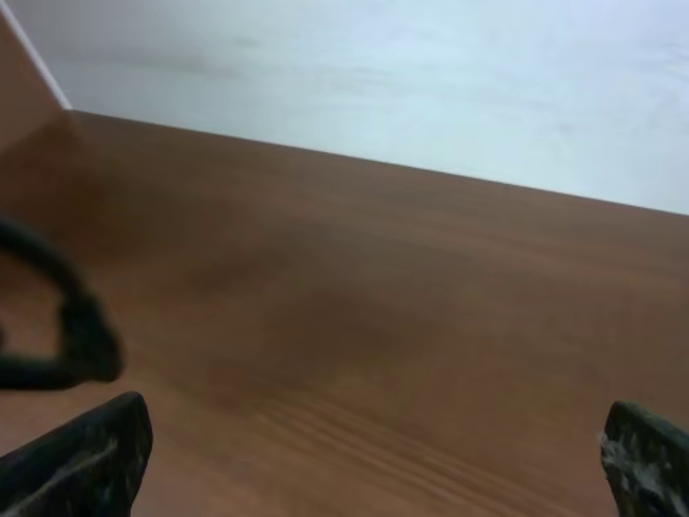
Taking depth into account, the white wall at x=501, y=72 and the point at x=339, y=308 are 13.2 in apart.
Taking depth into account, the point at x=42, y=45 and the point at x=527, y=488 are 41.7 in apart.
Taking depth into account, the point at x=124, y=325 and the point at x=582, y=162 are 23.4 in apart.
